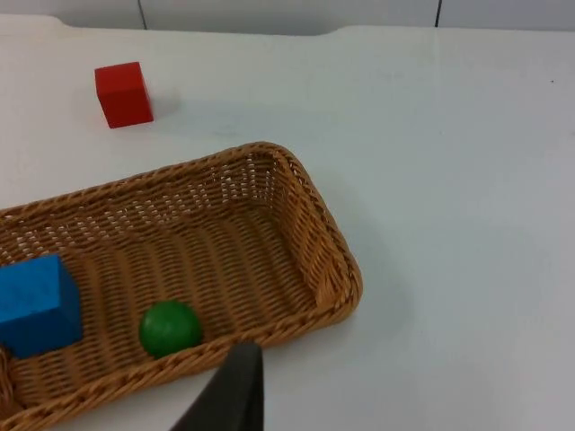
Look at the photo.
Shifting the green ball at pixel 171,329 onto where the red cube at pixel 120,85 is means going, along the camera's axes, 9.5 centimeters to the left, 22.5 centimeters up and 19.9 centimeters forward.
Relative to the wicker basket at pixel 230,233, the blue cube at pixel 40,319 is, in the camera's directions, 12.2 centimeters to the left, 6.0 centimeters down and 10.6 centimeters back.
